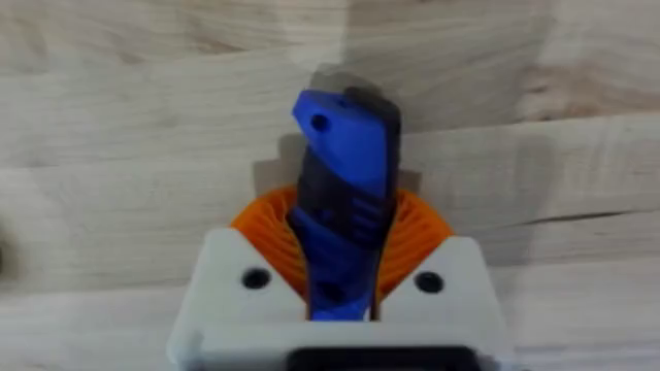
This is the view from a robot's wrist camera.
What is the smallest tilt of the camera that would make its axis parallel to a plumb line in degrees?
33°.
